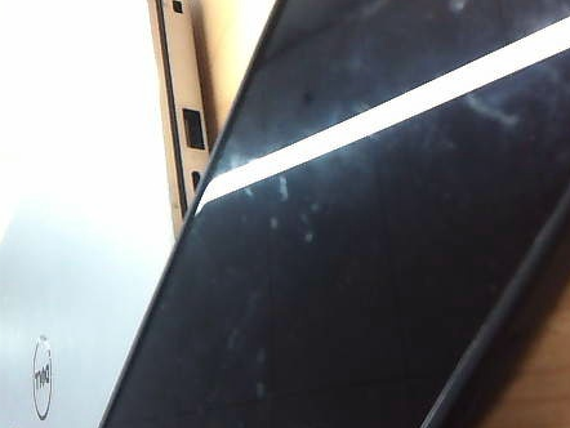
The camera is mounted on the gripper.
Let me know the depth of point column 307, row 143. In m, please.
approximately 0.099 metres

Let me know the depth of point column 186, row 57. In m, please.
approximately 0.172 metres

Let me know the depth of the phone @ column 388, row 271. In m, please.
approximately 0.082 metres

